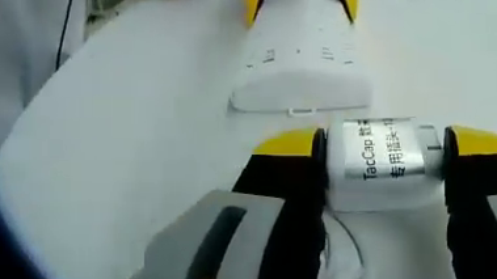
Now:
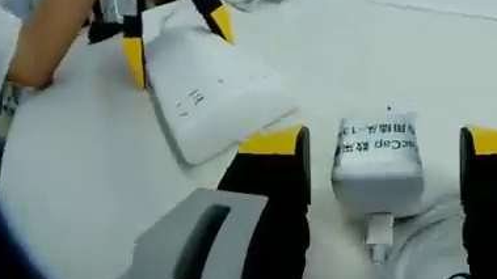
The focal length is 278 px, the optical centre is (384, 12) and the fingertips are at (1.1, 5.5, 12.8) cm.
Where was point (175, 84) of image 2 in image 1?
[265, 36]
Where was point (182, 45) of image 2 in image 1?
[299, 3]
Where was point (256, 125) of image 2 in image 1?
[308, 103]
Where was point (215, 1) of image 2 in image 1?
out of view
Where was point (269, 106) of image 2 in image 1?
[323, 90]
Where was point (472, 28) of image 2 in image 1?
out of view
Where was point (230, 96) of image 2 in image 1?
[294, 67]
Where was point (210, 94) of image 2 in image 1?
[280, 59]
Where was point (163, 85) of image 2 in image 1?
[254, 33]
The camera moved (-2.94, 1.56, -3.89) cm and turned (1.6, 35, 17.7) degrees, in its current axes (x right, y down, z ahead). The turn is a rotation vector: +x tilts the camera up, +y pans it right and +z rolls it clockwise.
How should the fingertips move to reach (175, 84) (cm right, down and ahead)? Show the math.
Same point in image 1: (265, 36)
Lens distortion: too large to triangulate
Estimated depth ≈ 15.5 cm
Right of the camera ≈ -15.3 cm
Down from the camera ≈ 5.3 cm
Offset = (right, down, depth) - fingertips = (-15.3, 5.3, 15.5) - (1.1, 5.5, 12.8) = (-16.4, -0.2, 2.7) cm
Is that point where the fingertips would close? no
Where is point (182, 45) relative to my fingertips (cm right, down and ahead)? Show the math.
Same point in image 1: (299, 3)
Lens distortion: too large to triangulate
Estimated depth ≈ 21.1 cm
Right of the camera ≈ -19.1 cm
Down from the camera ≈ 3.1 cm
Offset = (right, down, depth) - fingertips = (-19.1, 3.1, 21.1) - (1.1, 5.5, 12.8) = (-20.2, -2.4, 8.3) cm
Is that point where the fingertips would close? no
